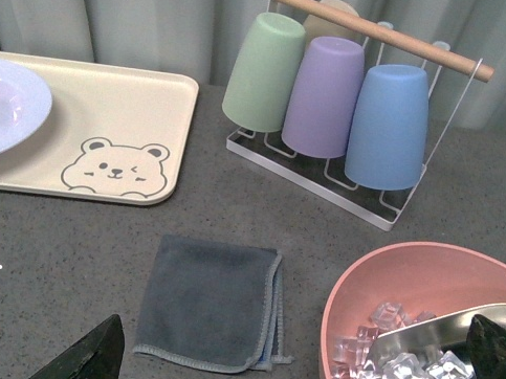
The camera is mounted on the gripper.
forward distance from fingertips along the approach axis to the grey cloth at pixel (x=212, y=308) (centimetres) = 20.9
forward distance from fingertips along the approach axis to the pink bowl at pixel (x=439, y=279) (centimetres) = 20.3
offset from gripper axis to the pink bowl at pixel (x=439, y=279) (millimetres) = 146 to the right / 136 down
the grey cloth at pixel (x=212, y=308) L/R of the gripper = left
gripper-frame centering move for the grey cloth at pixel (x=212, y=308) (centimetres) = 4.5 to the left / 17.2 down
